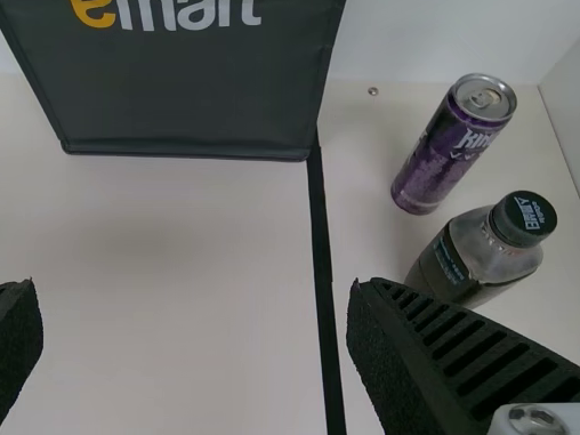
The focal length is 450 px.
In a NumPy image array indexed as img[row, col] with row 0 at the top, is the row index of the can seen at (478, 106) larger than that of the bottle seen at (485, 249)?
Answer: No
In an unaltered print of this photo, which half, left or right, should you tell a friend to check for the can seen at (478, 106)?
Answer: Right
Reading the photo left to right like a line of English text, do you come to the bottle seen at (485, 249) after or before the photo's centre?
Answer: After
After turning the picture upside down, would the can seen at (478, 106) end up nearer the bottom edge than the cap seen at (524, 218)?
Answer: Yes
